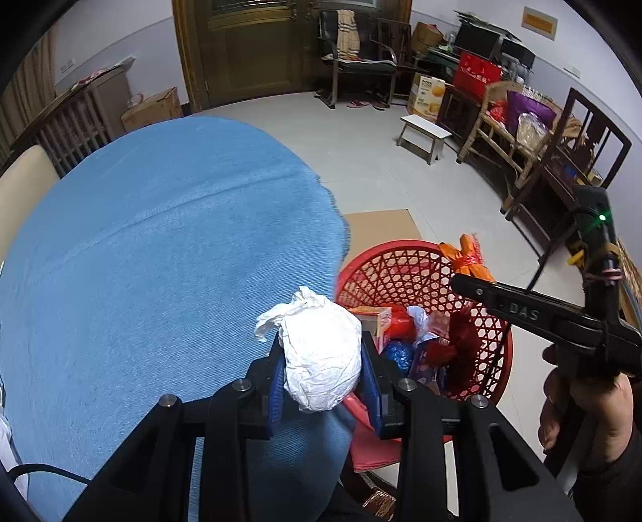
Camera distance of the surface at (456, 377)?
A: 668 millimeters
B: 260 millimeters
C: 417 millimeters

B

Camera distance of the small carton at (375, 319)?
A: 256 millimeters
B: 121 millimeters

A

Camera distance of the blue cloth at (161, 261)?
A: 217 millimeters
B: 48 millimeters
C: 464 millimeters
D: 102 millimeters

A

Camera distance of the crumpled white paper ball at (321, 353)?
A: 185 millimeters
B: 129 millimeters
C: 91 millimeters

C

Camera distance of the surface at (122, 293)?
A: 518 millimeters
B: 197 millimeters
C: 840 millimeters
D: 319 millimeters

B

Camera distance of the surface at (426, 238)?
A: 503 millimeters
B: 724 millimeters
C: 349 millimeters
D: 1042 millimeters

D

